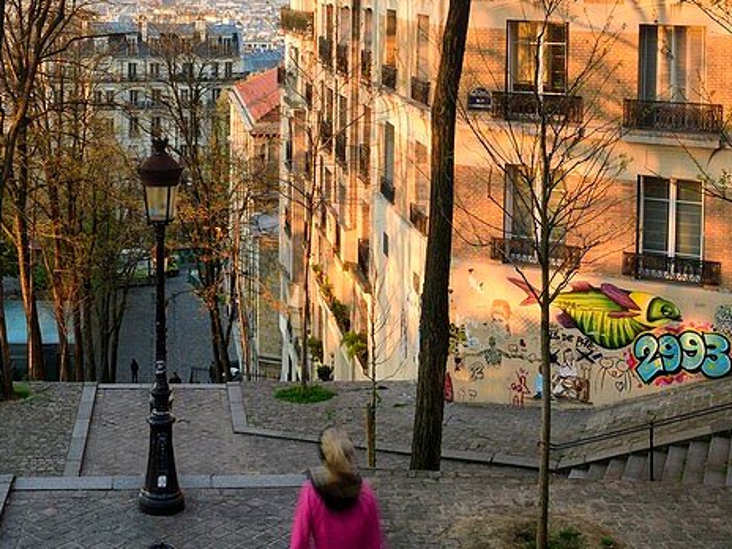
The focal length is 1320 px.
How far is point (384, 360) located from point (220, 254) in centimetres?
1094

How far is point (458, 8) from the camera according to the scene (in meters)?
14.5

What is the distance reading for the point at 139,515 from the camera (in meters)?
12.3

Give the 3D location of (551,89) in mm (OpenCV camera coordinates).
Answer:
(3479, -3526, 25657)

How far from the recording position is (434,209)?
1461 cm

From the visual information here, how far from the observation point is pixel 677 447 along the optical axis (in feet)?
65.3

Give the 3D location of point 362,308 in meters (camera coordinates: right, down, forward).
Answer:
(-0.13, 0.89, 35.04)

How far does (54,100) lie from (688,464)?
21548mm

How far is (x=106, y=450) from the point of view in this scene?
20.3 metres

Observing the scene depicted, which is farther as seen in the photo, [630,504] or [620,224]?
[620,224]

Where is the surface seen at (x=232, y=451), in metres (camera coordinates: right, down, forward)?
(-2.06, 2.74, 20.39)

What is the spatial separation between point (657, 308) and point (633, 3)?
18.3 feet

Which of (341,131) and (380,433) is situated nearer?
(380,433)

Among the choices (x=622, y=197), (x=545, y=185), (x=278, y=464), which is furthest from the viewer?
(x=622, y=197)

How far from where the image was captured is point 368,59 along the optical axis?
34.3 meters

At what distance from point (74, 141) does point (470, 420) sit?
706 inches

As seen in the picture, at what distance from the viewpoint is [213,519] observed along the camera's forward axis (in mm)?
12310

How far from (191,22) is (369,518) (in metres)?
70.0

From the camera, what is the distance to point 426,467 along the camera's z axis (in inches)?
592

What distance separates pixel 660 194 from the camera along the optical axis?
2502 cm

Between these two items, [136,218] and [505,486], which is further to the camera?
[136,218]

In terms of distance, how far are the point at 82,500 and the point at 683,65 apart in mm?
15938

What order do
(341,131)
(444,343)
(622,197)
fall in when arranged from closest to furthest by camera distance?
(444,343) < (622,197) < (341,131)
